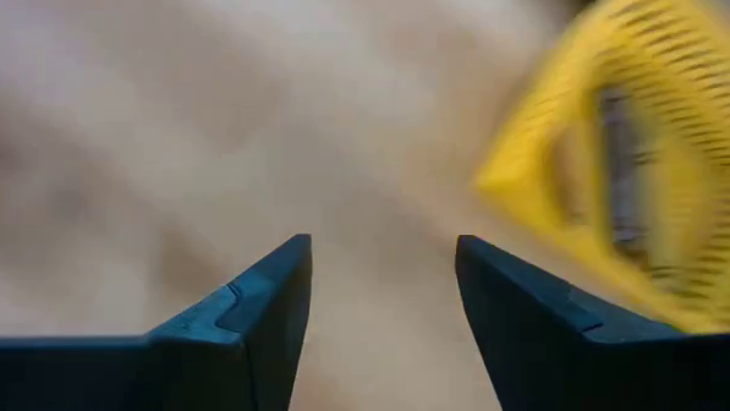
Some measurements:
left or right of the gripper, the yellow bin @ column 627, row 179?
Right, that's it.

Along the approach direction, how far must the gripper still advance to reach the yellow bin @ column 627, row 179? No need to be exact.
0.10 meters in the pointing direction.

